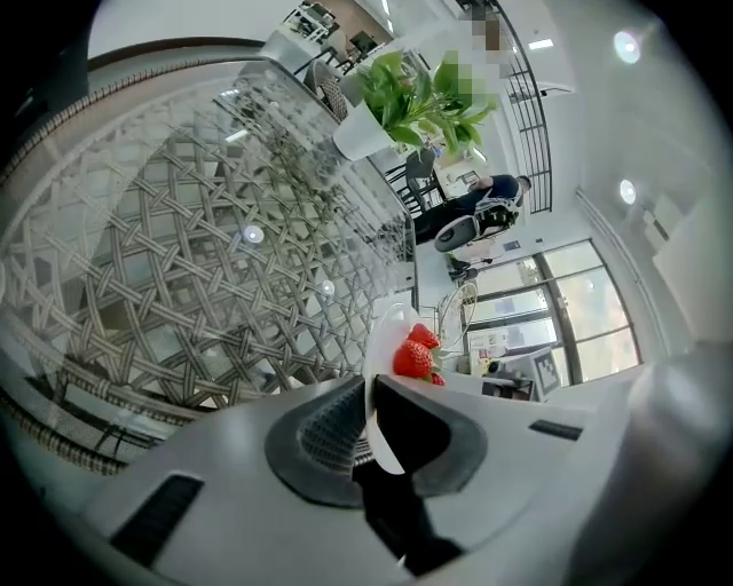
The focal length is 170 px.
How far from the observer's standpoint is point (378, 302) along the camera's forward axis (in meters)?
0.30

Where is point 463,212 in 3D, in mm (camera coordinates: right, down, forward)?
(859, -727, 1376)

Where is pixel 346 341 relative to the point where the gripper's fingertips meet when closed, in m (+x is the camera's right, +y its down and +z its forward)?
(-0.037, 0.011, 0.110)

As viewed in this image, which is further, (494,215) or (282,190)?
(494,215)

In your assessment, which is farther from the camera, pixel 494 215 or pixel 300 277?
pixel 494 215

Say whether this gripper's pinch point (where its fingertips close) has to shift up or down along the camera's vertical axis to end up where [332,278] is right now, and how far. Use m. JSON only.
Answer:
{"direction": "up", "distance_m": 0.071}

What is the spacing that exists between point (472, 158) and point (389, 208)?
205.56 inches

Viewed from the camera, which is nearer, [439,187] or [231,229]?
[231,229]

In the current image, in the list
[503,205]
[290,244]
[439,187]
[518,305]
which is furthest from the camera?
[518,305]

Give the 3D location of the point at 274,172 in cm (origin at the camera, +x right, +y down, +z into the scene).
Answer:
(-11.9, -15.2, 17.7)

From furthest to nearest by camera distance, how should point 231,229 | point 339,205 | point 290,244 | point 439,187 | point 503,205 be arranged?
1. point 439,187
2. point 503,205
3. point 339,205
4. point 290,244
5. point 231,229

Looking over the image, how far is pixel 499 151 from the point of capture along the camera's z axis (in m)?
2.81

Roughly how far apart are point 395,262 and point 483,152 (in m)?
5.13

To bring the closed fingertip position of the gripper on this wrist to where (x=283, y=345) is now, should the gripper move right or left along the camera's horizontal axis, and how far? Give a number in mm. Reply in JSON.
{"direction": "left", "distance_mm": 89}

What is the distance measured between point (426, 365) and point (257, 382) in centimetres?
14.3

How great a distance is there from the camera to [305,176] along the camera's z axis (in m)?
0.22

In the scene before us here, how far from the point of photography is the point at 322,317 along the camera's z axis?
197mm

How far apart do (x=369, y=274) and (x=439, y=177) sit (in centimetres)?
189.2

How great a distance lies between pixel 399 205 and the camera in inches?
19.53

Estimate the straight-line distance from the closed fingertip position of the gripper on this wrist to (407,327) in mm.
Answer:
55

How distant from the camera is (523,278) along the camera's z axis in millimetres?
3773

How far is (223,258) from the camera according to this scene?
4.78 inches

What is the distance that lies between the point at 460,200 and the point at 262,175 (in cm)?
174.8

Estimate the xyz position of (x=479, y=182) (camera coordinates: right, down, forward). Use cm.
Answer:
(102.6, -101.9, 128.4)

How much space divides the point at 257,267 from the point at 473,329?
5.01 meters

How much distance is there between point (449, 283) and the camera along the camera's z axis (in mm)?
4111

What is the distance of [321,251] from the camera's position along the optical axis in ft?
0.72
